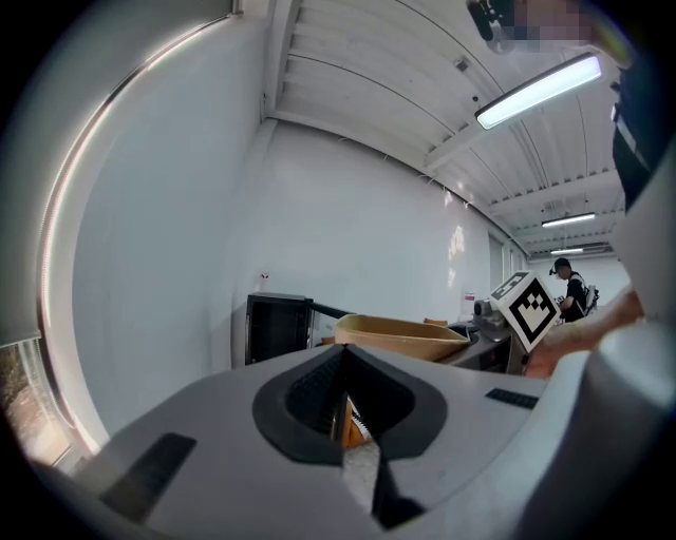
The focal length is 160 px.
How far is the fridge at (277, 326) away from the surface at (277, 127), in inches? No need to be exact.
Looks like 78 in.
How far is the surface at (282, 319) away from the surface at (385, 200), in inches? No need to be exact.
Looks like 62 in.
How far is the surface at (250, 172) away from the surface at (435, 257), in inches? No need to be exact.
Looks like 90 in.
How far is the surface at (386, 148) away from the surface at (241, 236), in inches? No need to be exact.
Looks like 72 in.
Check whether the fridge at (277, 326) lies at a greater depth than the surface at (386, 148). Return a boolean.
false
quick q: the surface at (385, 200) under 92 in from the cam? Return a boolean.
true
